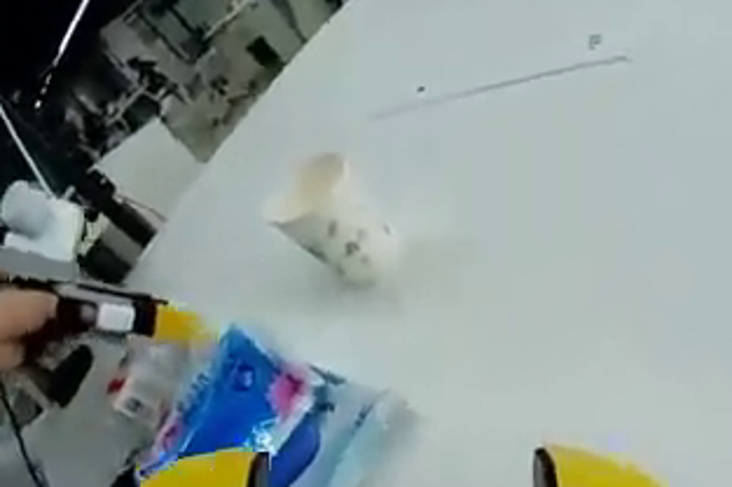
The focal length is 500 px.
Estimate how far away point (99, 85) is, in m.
4.795
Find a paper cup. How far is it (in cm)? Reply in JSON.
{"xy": [321, 211], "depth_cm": 31.1}
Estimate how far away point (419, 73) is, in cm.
55.9
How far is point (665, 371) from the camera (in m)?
0.189
